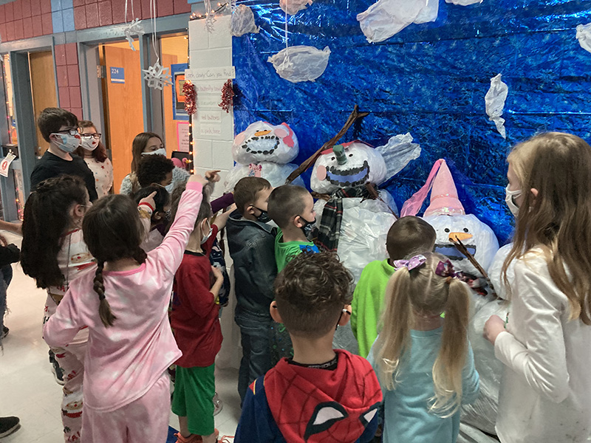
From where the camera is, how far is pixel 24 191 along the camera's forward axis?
19.3ft

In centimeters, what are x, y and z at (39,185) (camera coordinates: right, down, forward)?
(-85, -12, 157)

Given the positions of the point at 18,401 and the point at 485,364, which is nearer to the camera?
the point at 485,364

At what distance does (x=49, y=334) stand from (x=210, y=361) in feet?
2.21

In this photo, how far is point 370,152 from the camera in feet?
7.46

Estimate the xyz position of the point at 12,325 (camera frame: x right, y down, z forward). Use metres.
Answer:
(-1.95, 0.72, 3.27)

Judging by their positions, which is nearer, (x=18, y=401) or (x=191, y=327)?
(x=191, y=327)

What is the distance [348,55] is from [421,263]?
1.55m

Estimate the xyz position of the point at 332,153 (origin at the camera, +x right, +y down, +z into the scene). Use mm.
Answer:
(178, -329, 2309)

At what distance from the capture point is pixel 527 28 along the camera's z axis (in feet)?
6.27

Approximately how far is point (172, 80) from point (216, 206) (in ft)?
8.04

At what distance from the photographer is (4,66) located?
5938 mm

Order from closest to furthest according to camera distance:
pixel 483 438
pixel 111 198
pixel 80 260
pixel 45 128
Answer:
pixel 111 198 < pixel 80 260 < pixel 483 438 < pixel 45 128

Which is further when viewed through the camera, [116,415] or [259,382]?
[116,415]

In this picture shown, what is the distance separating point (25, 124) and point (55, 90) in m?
0.77

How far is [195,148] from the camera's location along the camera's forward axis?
3.20 metres

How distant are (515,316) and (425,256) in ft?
0.86

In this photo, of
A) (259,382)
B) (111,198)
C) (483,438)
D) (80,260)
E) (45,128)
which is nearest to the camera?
(259,382)

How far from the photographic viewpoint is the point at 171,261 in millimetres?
1503

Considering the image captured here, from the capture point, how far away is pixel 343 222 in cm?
217

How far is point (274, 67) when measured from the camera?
8.81 feet

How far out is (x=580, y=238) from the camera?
1112 mm

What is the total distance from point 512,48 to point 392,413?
153 cm
